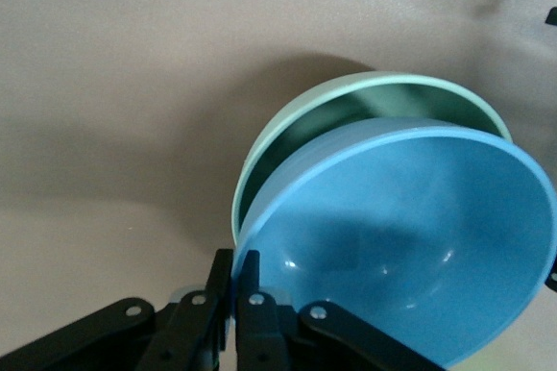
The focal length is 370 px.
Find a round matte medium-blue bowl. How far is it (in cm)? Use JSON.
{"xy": [421, 224], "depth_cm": 19.0}
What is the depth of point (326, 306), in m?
0.112
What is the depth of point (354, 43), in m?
0.190
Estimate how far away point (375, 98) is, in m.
0.178
